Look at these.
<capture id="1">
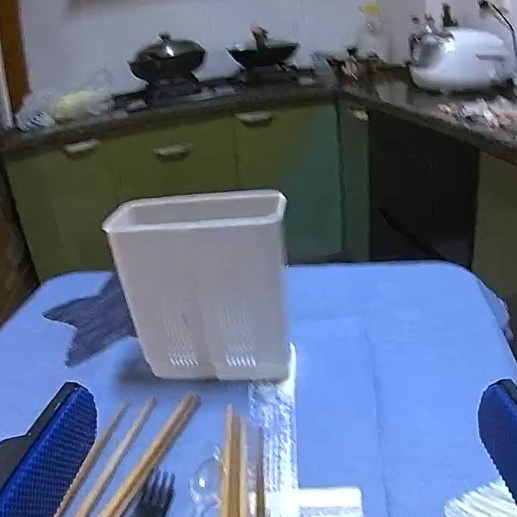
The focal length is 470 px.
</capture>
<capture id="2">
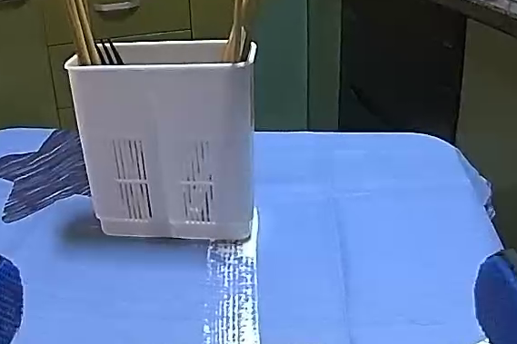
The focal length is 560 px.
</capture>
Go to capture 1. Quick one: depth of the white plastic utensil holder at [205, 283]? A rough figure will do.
37 centimetres
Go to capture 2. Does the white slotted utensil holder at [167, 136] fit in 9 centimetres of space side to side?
no
